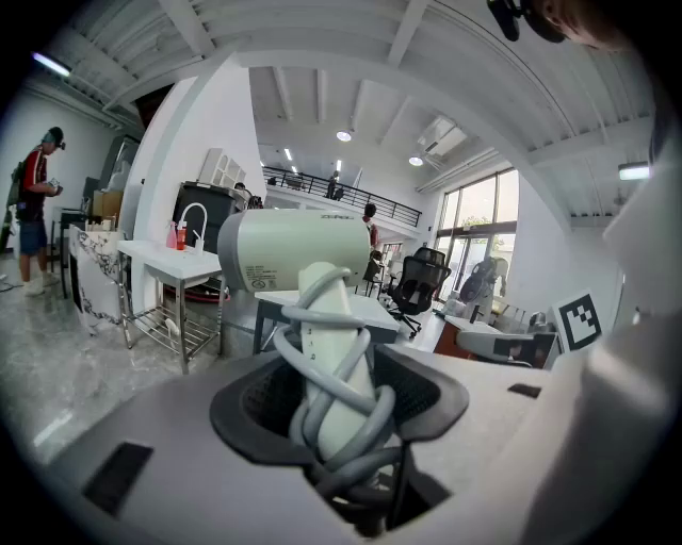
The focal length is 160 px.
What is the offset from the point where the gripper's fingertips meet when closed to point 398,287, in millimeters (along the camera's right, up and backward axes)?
(678, -156, -1739)

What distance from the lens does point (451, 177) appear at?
4.758 m

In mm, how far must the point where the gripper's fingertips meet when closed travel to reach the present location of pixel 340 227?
86

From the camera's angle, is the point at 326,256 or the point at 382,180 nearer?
the point at 326,256

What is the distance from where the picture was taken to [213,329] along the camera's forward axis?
1.022 metres

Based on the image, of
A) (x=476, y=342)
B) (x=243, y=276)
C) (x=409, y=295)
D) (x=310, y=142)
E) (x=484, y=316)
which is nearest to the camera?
(x=243, y=276)

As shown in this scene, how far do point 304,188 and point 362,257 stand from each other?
22.238ft

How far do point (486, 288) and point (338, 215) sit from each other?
2.984 meters

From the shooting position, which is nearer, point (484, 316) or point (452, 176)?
point (484, 316)

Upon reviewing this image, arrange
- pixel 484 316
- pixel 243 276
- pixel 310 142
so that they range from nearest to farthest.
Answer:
pixel 243 276
pixel 484 316
pixel 310 142

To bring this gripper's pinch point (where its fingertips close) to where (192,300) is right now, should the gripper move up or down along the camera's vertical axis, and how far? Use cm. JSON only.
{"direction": "down", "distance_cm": 21.5}

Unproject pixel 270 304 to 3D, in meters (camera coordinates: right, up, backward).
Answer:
(-0.323, -0.159, -0.696)

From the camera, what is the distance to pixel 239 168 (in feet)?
7.812

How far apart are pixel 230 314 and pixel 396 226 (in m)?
6.770

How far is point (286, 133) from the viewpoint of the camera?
5012 mm

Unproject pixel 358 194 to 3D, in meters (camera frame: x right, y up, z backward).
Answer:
(0.761, 3.216, -6.372)

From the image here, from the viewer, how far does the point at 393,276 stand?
2.091 meters

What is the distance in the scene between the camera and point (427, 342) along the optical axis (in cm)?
182.5

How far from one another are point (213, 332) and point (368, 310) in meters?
1.143

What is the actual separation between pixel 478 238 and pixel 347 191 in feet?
17.045

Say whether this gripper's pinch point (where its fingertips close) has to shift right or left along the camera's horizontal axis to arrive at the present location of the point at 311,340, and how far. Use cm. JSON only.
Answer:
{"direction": "left", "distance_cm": 2.4}

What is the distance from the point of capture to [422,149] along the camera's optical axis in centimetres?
494.4

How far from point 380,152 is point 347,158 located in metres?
1.451

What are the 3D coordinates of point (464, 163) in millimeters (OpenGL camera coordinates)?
(3936, 3423, -3804)

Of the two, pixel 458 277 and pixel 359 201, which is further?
pixel 359 201

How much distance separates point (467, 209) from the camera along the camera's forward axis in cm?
459.0

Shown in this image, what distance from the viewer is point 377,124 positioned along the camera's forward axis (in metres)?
4.531
